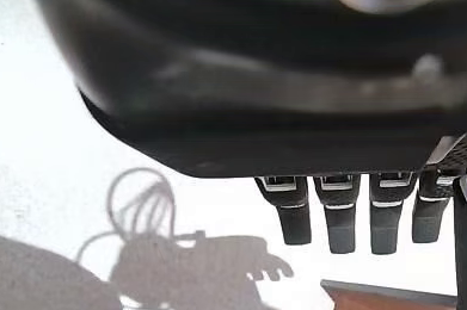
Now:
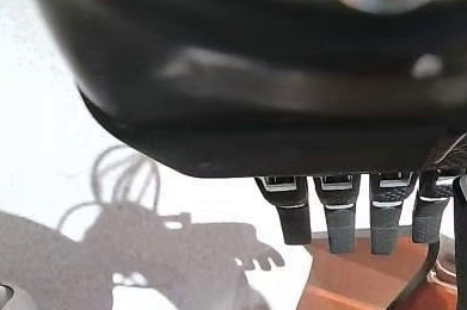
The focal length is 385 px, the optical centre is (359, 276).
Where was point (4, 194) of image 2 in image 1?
[48, 226]
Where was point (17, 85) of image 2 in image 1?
[75, 125]
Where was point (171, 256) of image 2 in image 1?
[198, 295]
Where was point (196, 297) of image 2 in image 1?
out of view
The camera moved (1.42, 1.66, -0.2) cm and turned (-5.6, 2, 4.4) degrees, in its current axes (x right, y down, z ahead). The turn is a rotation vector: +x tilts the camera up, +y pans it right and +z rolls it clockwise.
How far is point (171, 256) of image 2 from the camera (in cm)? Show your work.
Same point in image 1: (198, 295)
Lens distortion: small
Corrected for the turn = (198, 295) rotated by (5.6, -2, -4.4) degrees = (183, 270)
Disparity in y = 270 - 256 = 14 px
Pixels from centre = 270 - 276 = -6 px
Depth = (focal length · move down - pixels from centre · move ahead) / disparity = (385 · 1.66 - (-6) · (-0.2)) / 14 = (639.1 - 1.2) / 14 = 637.9 / 14 = 45.6 cm
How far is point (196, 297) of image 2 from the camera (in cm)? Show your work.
Same point in image 1: out of view, so can't triangulate
Estimated depth ≈ 45.7 cm
